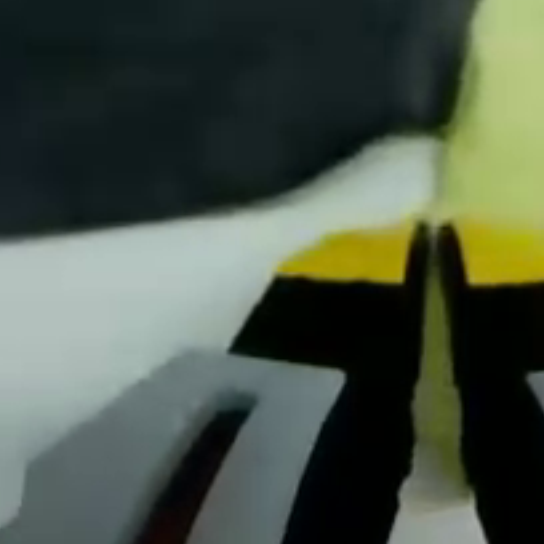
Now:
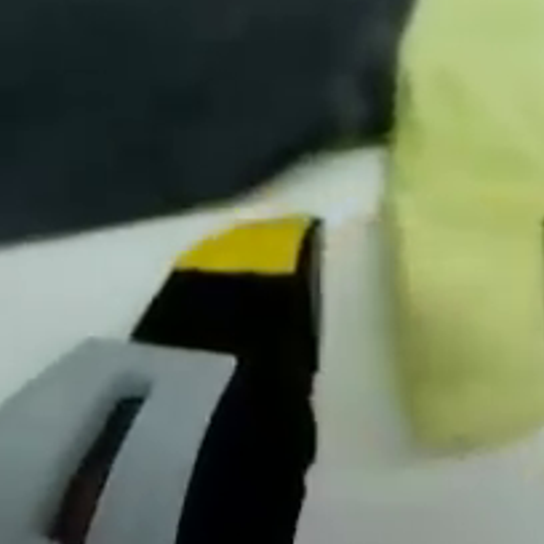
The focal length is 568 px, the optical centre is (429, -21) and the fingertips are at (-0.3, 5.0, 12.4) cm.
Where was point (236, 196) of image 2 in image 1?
[285, 192]
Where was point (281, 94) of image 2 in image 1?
[339, 74]
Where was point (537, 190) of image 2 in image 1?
out of view
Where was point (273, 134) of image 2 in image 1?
[328, 121]
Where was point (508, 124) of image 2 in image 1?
out of view
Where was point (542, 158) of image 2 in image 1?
out of view
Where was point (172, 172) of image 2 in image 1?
[213, 159]
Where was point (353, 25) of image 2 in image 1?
out of view
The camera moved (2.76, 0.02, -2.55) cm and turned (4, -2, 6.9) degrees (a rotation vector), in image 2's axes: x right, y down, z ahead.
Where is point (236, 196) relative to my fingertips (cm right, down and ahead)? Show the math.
Same point in image 1: (285, 192)
Lens distortion: too large to triangulate
Depth: about 13.5 cm
Right of the camera: about -5.1 cm
Down from the camera: about 5.7 cm
Offset = (right, down, depth) - fingertips = (-5.1, 5.7, 13.5) - (-0.3, 5.0, 12.4) = (-4.8, 0.7, 1.1) cm
Between the fingers? maybe
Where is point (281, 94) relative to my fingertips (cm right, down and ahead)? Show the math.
Same point in image 1: (339, 74)
Lens distortion: small
Corrected for the turn = (339, 74) rotated by (-4, 2, -6.9) degrees = (373, 124)
Shift in x = 373 - 281 = 92 px
Pixels from centre = 373 - 429 = -56 px
Depth = (focal length * move right - pixels from centre * move ahead) / shift = (568 * 2.76 - (-56) * (-2.55)) / 92 = (1567.68 - 142.8) / 92 = 1424.88 / 92 = 15.5 cm
Right of the camera: about -4.2 cm
Down from the camera: about 3.3 cm
Offset = (right, down, depth) - fingertips = (-4.2, 3.3, 15.5) - (-0.3, 5.0, 12.4) = (-3.9, -1.7, 3.1) cm
Between the fingers? no
